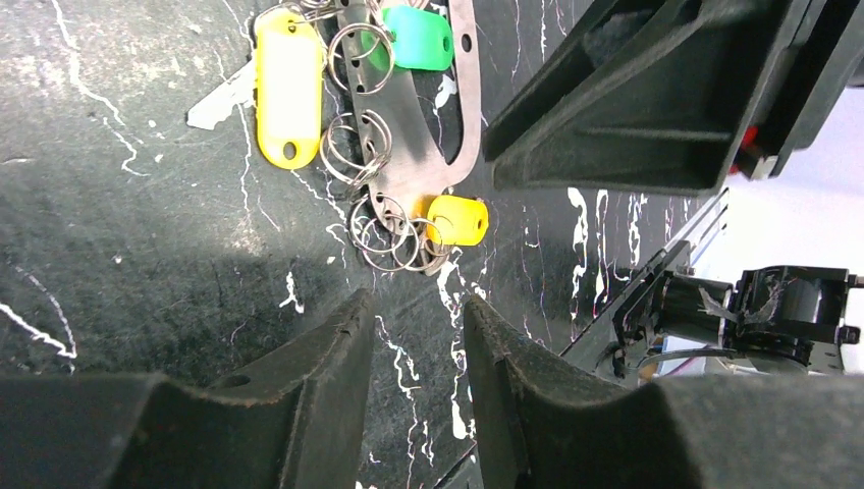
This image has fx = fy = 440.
[request] To put a marker next to the white-tagged key seen at (211, 111) on the side farthest from the green key seen at (421, 30), should it go on the left or right of the white-tagged key seen at (211, 111) in the photo?
[reply] Left
[request] Seen from the camera, which direction should I sweep my arm to get from the green key seen at (421, 30) over to the small yellow tag seen at (289, 53): left or right?
[reply] Left
[request] Suppose the image is mirrored top-to-bottom; is the green key seen at (421, 30) then positioned lower in it than the white-tagged key seen at (211, 111)?
[reply] Yes
